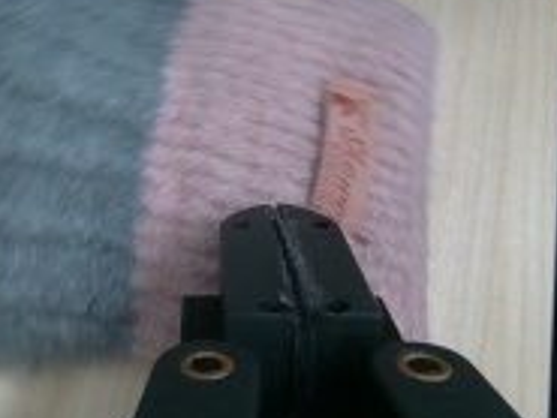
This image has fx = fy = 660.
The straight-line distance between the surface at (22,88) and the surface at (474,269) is 101 mm.
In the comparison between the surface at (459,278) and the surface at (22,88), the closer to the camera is the surface at (22,88).
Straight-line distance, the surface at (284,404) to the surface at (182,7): 91 mm.
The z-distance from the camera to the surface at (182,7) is 138 mm.
